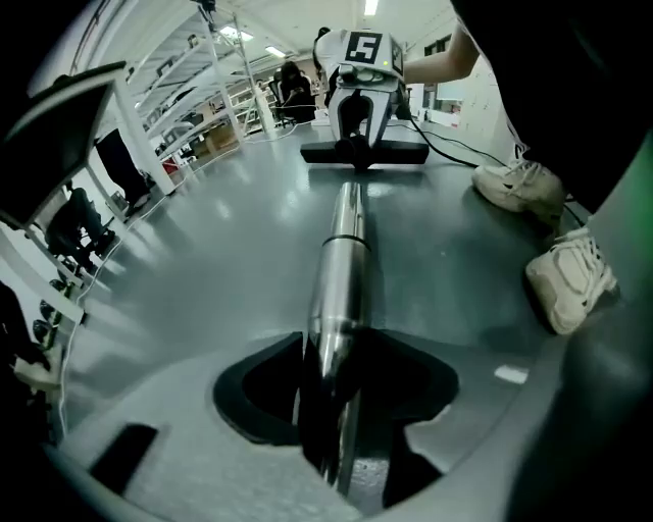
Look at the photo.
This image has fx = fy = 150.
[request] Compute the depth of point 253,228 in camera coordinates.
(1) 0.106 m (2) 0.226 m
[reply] (2)
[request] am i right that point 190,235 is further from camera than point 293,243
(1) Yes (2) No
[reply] (1)
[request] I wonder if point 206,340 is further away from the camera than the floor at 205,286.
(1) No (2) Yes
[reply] (1)
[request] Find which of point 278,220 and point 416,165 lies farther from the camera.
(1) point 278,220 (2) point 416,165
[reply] (2)
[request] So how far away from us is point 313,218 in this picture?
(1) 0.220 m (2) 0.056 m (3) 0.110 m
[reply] (1)
